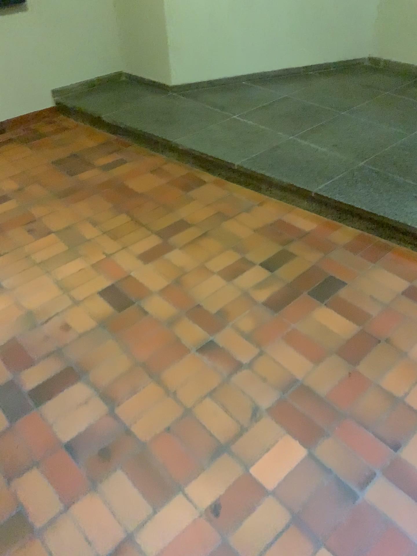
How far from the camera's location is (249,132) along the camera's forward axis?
128 inches

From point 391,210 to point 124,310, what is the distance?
147 centimetres

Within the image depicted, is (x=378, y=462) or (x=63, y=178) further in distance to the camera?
(x=63, y=178)

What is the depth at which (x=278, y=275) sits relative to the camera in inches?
90.1

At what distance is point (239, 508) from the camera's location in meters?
1.45

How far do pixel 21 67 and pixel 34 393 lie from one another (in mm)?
2835

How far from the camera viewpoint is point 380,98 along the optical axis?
3.66m

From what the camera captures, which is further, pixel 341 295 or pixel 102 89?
pixel 102 89

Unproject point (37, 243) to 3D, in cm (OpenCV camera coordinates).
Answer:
(-95, -16, 259)

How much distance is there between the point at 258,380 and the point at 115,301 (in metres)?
0.79

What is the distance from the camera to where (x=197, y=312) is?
211cm

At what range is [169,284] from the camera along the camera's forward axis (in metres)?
2.27

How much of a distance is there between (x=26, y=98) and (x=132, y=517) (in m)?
3.38

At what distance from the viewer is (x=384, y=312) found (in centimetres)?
206

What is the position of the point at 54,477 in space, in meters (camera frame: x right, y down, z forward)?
(-0.51, 0.69, 1.54)

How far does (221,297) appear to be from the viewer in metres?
2.18

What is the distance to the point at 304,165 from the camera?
284 centimetres

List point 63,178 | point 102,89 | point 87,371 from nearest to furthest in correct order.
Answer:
1. point 87,371
2. point 63,178
3. point 102,89

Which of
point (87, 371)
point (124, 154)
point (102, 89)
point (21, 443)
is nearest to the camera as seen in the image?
point (21, 443)

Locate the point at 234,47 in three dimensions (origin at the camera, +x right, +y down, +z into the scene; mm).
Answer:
(225, -1865, 3850)

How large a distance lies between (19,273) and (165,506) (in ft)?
4.72

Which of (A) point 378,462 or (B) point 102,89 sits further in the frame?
(B) point 102,89

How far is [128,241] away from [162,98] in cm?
180
